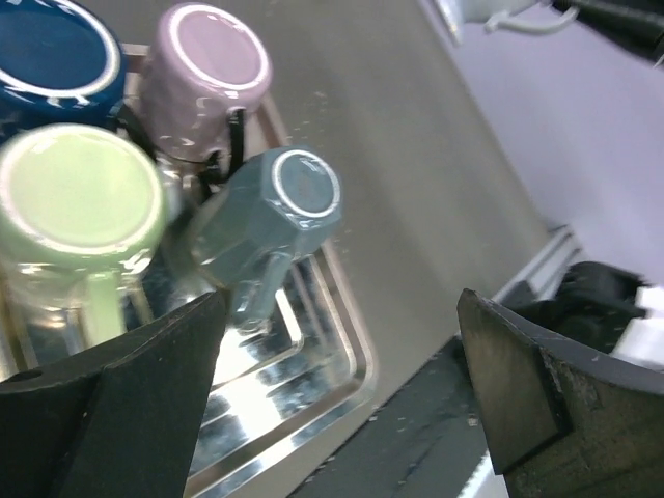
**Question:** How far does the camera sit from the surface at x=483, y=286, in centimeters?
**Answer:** 51.4 centimeters

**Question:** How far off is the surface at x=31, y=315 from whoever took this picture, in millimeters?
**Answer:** 245 millimeters

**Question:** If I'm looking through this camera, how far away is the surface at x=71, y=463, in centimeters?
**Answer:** 6.8 centimeters

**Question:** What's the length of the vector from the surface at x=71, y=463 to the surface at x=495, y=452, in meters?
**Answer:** 0.103 meters

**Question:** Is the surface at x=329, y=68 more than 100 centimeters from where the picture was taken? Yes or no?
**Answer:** No

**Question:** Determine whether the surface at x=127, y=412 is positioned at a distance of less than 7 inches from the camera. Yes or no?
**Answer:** Yes

